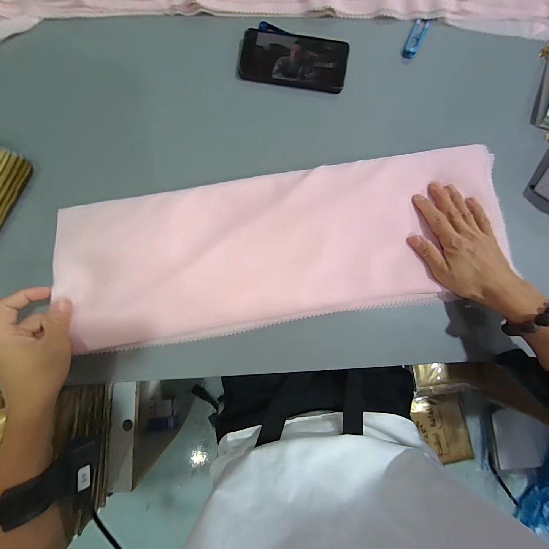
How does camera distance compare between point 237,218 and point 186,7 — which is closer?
point 237,218

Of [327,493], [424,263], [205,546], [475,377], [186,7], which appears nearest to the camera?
[205,546]

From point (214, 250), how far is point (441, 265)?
12.21 inches

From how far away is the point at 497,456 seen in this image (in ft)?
3.215

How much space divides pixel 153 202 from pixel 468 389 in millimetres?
1222

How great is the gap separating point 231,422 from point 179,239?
30.0 cm

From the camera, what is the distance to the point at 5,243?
0.380 meters

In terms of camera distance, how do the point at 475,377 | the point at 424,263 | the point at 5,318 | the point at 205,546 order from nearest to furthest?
the point at 205,546
the point at 5,318
the point at 424,263
the point at 475,377

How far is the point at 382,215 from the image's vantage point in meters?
0.369

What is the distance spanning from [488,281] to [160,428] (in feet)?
3.549

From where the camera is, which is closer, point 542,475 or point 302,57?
point 302,57

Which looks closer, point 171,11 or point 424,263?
point 424,263

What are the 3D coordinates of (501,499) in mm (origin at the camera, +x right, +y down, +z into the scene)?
(847, 841, 953)

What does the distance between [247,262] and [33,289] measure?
0.261m

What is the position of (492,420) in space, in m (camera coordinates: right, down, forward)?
(0.839, 0.560, 0.980)

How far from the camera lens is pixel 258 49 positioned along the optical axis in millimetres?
398

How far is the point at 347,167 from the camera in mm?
361

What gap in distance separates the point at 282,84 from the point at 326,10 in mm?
147

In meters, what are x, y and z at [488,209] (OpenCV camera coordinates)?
(0.321, -0.097, 0.383)

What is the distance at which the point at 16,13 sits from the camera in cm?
40.5

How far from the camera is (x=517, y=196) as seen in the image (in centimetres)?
40.0

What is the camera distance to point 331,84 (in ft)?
1.302

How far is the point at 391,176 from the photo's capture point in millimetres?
370
